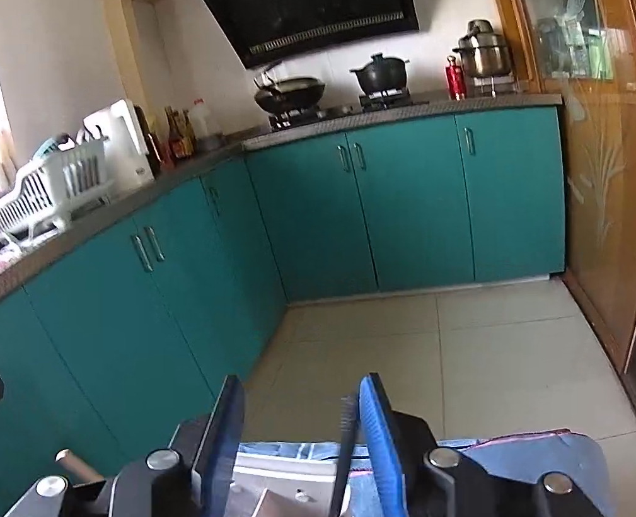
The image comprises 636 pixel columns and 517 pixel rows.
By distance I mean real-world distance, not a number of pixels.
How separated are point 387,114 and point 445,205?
1.345ft

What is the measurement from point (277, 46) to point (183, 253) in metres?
1.20

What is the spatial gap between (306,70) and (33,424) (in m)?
1.80

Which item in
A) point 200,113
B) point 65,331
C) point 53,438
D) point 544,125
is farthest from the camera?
point 200,113

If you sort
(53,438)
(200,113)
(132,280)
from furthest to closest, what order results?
1. (200,113)
2. (132,280)
3. (53,438)

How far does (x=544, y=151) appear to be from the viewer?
49.62 inches

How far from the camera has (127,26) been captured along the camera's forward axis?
140.7cm

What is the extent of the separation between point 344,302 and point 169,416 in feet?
3.23

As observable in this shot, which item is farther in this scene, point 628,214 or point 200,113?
point 200,113

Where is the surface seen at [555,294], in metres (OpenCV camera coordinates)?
(0.979, 0.129, 1.381)

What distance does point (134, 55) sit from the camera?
1.48 metres

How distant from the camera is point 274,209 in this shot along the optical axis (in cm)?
159.1

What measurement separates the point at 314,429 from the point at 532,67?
67.62 inches

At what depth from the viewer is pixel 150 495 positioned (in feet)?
0.19

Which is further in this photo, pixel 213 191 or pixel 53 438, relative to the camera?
pixel 213 191

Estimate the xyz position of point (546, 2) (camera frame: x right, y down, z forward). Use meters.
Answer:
(0.858, -0.980, 1.028)

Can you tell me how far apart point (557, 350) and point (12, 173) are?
6.348 ft

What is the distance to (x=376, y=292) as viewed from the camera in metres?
1.67

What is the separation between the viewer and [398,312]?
1.55m

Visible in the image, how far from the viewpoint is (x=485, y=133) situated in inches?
50.83

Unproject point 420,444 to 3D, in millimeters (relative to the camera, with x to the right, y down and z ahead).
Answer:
(25, 44, 83)

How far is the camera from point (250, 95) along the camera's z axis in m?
1.84

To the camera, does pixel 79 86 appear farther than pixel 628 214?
Yes
